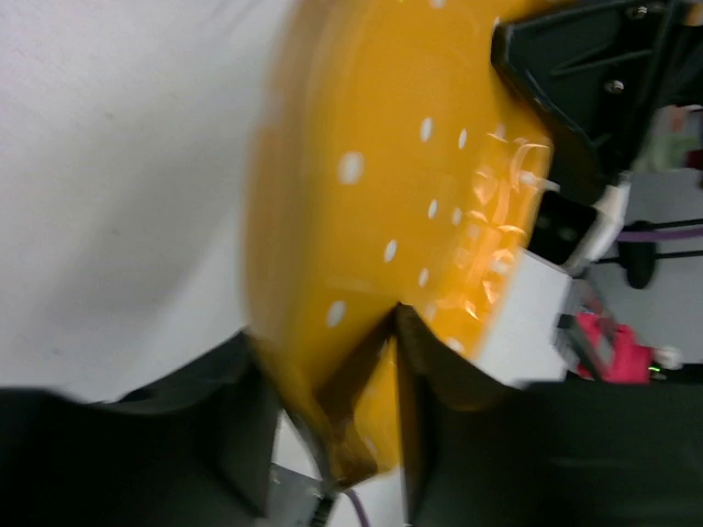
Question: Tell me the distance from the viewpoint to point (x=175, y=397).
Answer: Maybe 7.0 centimetres.

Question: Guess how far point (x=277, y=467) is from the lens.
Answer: It's roughly 38.7 centimetres from the lens.

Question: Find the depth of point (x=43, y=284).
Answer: Point (x=43, y=284) sits about 26.7 centimetres away.

